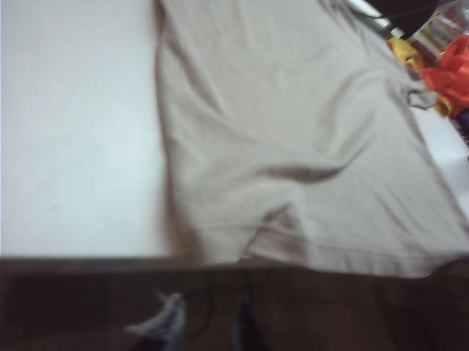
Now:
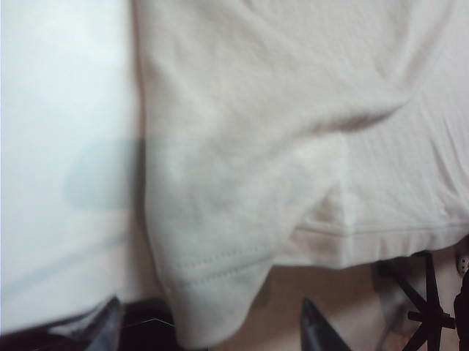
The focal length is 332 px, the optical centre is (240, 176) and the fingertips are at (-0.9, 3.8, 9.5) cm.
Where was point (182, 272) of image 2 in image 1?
[196, 225]
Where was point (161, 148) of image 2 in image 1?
[180, 171]
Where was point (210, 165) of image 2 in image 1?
[207, 180]
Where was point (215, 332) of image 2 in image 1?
[217, 256]
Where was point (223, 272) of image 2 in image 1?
[219, 229]
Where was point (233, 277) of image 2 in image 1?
[225, 232]
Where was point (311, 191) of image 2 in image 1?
[272, 202]
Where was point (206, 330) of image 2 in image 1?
[211, 254]
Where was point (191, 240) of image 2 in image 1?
[199, 212]
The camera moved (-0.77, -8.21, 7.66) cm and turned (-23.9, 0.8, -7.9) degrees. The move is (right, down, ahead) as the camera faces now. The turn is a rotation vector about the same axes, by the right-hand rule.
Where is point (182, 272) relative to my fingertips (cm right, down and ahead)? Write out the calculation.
In image 1: (196, 225)
Lens distortion: small
Corrected for the turn = (196, 225) rotated by (23.9, -0.8, 7.9) degrees = (193, 77)
Shift in y = 77 - 272 = -195 px
Pixels from centre = 77 - 176 = -99 px
Depth = (focal length × move down - pixels from centre × move ahead) / shift = (332 × (-8.21) - (-99) × 7.66) / (-195) = (-2725.72 - (-758.34)) / (-195) = -1967.38 / (-195) = 10.1 cm
Right of the camera = (x - centre x) × depth / focal length = (182 - 240) × 10.1 / 332 = -1.8 cm
Down from the camera = (y - centre y) × depth / focal length = (272 - 176) × 10.1 / 332 = 2.9 cm
Offset = (right, down, depth) - fingertips = (-1.8, 2.9, 10.1) - (-0.9, 3.8, 9.5) = (-0.9, -0.9, 0.6) cm
If I closed now, would that point be between the fingertips? maybe
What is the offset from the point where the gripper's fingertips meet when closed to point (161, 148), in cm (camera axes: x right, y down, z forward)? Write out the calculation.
In image 1: (180, 171)
Lens distortion: small
Corrected for the turn = (180, 171) rotated by (23.9, -0.8, 7.9) degrees = (180, 13)
Shift in y = 13 - 148 = -135 px
Pixels from centre = 13 - 176 = -163 px
Depth = (focal length × move down - pixels from centre × move ahead) / shift = (332 × (-8.21) - (-163) × 7.66) / (-135) = (-2725.72 - (-1248.58)) / (-135) = -1477.14 / (-135) = 10.9 cm
Right of the camera = (x - centre x) × depth / focal length = (161 - 240) × 10.9 / 332 = -2.6 cm
Down from the camera = (y - centre y) × depth / focal length = (148 - 176) × 10.9 / 332 = -0.9 cm
Offset = (right, down, depth) - fingertips = (-2.6, -0.9, 10.9) - (-0.9, 3.8, 9.5) = (-1.7, -4.7, 1.4) cm
If I closed now, would that point be between the fingertips? no
